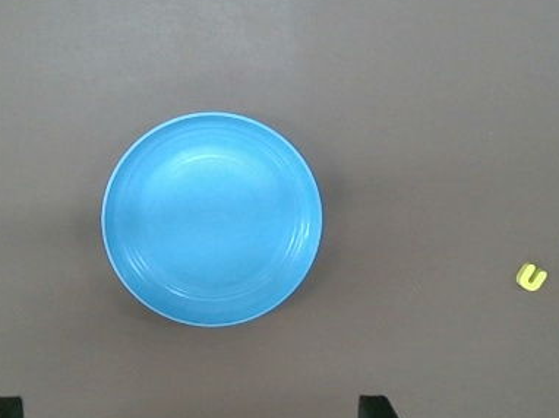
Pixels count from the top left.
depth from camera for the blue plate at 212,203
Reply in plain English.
The distance between the lens and the blue plate at 212,203 is 0.53 metres.
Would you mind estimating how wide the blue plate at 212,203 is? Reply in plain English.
The width across the blue plate at 212,203 works out to 0.20 metres.
